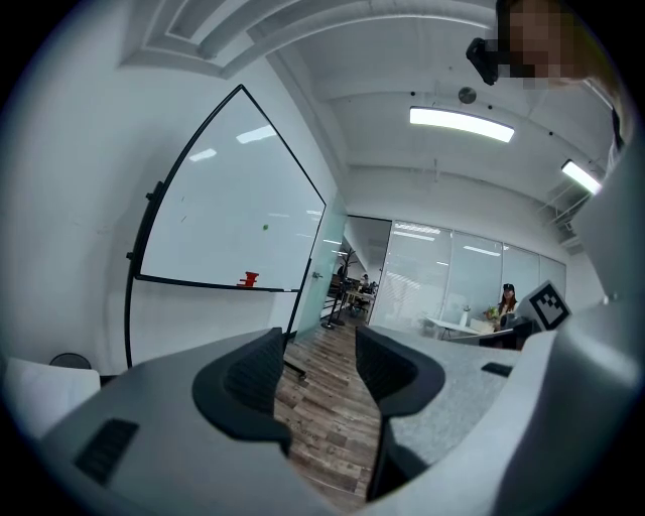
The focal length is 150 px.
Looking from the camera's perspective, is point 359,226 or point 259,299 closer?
point 259,299

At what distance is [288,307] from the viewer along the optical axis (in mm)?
1850

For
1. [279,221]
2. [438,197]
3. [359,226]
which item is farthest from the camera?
[359,226]

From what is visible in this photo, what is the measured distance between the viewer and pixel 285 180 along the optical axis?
89.9 cm

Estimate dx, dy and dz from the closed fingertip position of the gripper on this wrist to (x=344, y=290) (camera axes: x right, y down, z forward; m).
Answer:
(0.500, 0.725, 3.125)

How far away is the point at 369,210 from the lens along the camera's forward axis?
2854 millimetres

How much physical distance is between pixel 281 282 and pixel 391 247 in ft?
7.158

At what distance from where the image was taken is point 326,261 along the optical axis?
2.457m

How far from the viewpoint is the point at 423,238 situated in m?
2.400

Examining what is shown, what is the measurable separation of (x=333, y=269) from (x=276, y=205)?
2.090 m

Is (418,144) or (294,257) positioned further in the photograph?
(418,144)

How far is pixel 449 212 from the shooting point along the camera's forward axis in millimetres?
2256

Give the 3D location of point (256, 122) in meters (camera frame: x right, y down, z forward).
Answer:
(-0.320, -0.662, 0.579)

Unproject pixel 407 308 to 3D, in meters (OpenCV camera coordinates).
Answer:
(1.449, 0.901, 2.260)

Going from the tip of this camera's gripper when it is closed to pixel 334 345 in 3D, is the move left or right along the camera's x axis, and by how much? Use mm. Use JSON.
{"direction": "right", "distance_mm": 203}

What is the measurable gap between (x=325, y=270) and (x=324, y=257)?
0.856ft

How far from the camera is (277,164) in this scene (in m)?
0.799

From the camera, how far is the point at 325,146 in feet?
6.968

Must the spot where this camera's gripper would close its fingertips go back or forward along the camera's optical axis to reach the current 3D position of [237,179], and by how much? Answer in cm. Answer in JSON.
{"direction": "forward", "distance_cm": 49.5}

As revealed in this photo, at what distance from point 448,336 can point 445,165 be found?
2.931m

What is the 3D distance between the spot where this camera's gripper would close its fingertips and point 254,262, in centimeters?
81.0

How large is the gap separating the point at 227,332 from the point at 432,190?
3.754 metres

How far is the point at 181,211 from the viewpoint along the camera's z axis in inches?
16.78

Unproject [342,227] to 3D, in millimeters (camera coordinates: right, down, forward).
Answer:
(407, -534, 2856)

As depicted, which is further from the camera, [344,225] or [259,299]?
[344,225]

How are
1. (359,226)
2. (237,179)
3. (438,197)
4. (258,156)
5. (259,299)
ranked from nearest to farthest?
(237,179)
(258,156)
(259,299)
(438,197)
(359,226)

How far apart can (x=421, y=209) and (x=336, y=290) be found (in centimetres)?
238.8
